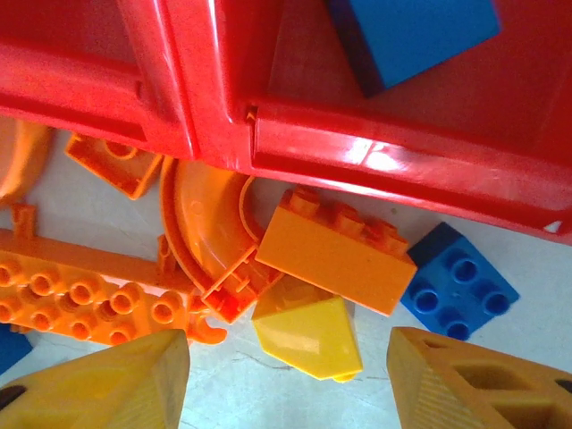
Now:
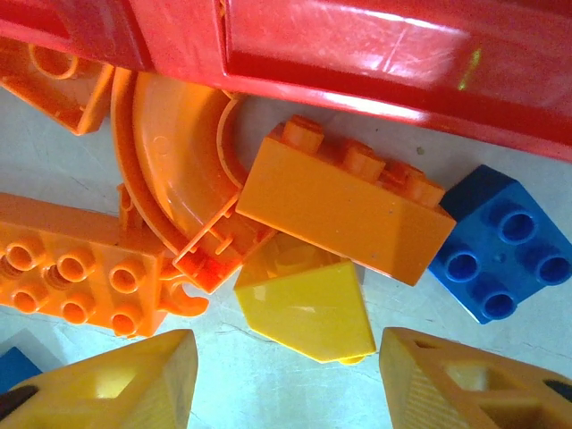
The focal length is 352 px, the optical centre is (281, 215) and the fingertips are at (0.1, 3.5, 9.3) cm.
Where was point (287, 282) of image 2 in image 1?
[293, 313]
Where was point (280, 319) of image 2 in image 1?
[286, 343]
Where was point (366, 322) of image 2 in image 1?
[355, 345]
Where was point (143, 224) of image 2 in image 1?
[177, 268]
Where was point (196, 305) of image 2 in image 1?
[216, 335]
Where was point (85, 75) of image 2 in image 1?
[141, 157]
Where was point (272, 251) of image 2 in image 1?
[279, 290]
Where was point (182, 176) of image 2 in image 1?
[212, 231]
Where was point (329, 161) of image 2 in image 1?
[323, 223]
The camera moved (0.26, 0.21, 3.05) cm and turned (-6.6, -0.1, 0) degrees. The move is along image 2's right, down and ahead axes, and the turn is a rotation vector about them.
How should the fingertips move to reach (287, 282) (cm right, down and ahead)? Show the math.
In image 1: (293, 313)
Lens distortion: small, but there's too little parallax to triangulate reliably
Estimated depth ≈ 8.8 cm
Right of the camera = (x − centre x) × depth / focal length = (287 − 281) × 8.8 / 352 = 0.2 cm
Down from the camera = (y − centre y) × depth / focal length = (282 − 215) × 8.8 / 352 = 1.7 cm
Offset = (right, down, depth) − fingertips = (0.2, 1.7, 8.8) − (0.1, 3.5, 9.3) = (0.1, -1.8, -0.5) cm
Would the fingertips close on that exact spot? no
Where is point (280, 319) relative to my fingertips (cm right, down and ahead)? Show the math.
In image 1: (286, 343)
Lens distortion: small
With the camera's turn undone = (286, 343) rotated by (6.6, 0.1, 0) degrees = (286, 299)
Parallax in y = 299 − 319 = -20 px
Pixels from centre = 299 − 215 = 84 px
Depth = (focal length × move down − pixels from centre × move ahead) / parallax = (352 × 0.21 − 84 × 3.05) / (-20) = (73.92 − 256.2) / (-20) = -182.28 / (-20) = 9.1 cm
Right of the camera = (x − centre x) × depth / focal length = (280 − 281) × 9.1 / 352 = 0.0 cm
Down from the camera = (y − centre y) × depth / focal length = (319 − 215) × 9.1 / 352 = 2.7 cm
Offset = (right, down, depth) − fingertips = (0.0, 2.7, 9.1) − (0.1, 3.5, 9.3) = (-0.1, -0.8, -0.2) cm
Would the fingertips close on that exact spot? yes
